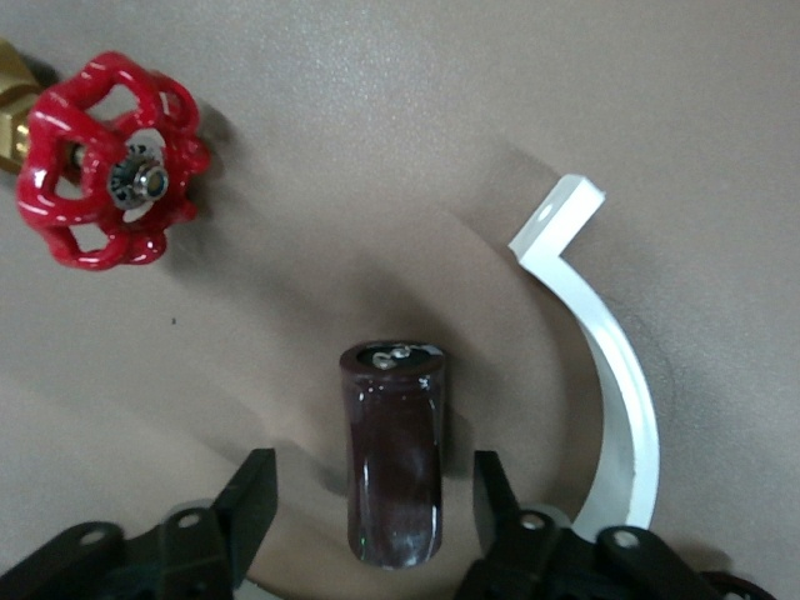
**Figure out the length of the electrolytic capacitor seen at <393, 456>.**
64 mm

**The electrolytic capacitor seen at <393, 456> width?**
26 mm

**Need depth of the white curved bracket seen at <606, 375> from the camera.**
136 mm

